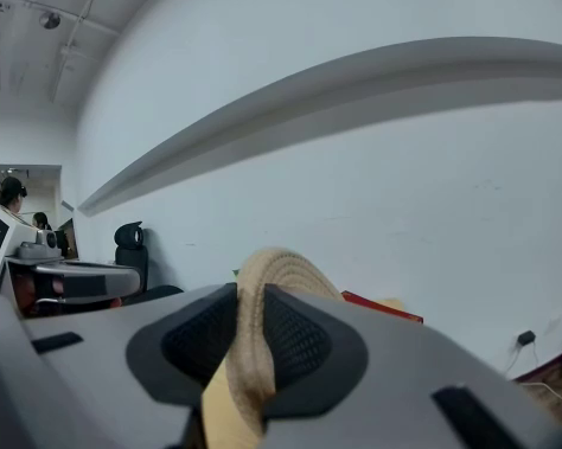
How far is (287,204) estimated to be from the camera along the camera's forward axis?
0.658 m

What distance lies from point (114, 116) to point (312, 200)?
1470 millimetres

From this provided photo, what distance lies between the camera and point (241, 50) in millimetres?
438

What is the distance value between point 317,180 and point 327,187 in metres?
0.044

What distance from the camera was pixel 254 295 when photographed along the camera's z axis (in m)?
0.116

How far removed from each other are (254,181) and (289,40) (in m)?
0.514

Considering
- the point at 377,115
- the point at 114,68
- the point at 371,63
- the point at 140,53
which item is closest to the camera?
the point at 371,63

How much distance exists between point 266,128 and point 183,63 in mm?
512

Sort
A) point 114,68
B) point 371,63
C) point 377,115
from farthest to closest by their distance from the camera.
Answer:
point 114,68 > point 377,115 > point 371,63

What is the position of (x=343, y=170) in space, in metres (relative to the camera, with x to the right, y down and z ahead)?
(0.210, -0.175, 0.571)

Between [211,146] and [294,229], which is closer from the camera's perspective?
[294,229]

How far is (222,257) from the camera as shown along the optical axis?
2.677 feet

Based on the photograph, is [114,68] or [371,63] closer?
[371,63]

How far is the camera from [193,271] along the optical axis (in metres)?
0.911

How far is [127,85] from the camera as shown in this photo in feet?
2.325

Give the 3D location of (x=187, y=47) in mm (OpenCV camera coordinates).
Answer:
(-396, -797, 506)

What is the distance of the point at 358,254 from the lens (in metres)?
0.605

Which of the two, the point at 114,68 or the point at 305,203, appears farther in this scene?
the point at 114,68

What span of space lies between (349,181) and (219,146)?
554mm

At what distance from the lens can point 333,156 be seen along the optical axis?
57.2cm

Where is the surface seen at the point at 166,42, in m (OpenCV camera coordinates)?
(-0.587, -0.981, 0.542)

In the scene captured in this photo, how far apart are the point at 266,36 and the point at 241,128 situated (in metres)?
0.365

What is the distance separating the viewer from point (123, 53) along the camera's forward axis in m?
0.707
